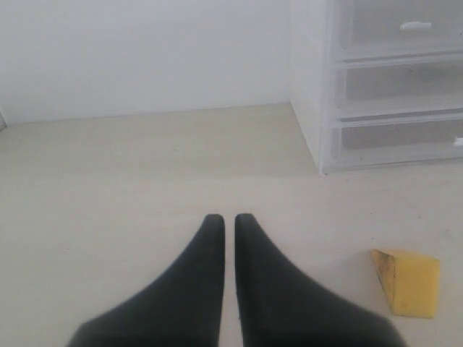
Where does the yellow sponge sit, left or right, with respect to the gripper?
right

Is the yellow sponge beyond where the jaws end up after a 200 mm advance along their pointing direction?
No

